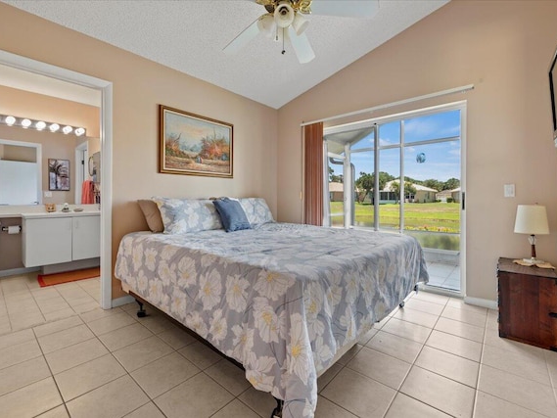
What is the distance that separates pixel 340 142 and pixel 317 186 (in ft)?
2.88

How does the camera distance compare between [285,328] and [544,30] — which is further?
[544,30]

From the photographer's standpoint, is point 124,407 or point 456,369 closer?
point 124,407

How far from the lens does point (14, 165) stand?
3.53 meters

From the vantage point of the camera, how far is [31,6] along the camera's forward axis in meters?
2.05

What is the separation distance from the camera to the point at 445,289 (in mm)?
3253

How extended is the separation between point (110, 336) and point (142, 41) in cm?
281

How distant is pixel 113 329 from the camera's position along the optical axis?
7.17 ft

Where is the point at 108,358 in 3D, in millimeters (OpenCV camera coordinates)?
(-1203, 1052, 1779)

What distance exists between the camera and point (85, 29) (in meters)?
2.35

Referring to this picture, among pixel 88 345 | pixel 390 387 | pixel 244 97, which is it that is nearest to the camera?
pixel 390 387

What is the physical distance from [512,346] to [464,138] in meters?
2.03

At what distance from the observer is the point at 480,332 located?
2.32 meters

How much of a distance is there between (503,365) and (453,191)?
270cm

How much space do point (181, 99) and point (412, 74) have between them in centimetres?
282

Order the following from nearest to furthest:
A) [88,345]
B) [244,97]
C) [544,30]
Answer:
[88,345] < [544,30] < [244,97]

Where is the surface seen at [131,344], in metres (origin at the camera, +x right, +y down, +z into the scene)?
(-1.15, 1.05, 1.98)

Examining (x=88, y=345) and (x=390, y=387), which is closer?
(x=390, y=387)

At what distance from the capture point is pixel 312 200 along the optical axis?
4132 mm

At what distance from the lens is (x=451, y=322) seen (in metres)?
2.50

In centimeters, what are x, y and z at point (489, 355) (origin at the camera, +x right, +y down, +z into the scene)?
(152, 106, 197)

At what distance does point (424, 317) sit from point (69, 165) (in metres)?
5.22

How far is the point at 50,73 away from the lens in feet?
7.26
